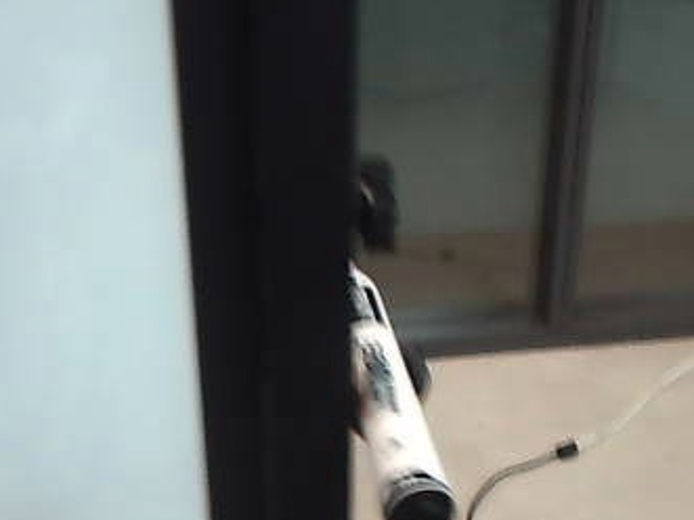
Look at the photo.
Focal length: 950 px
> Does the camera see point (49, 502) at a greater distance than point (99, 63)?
Yes
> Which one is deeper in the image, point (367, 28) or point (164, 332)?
Point (367, 28)
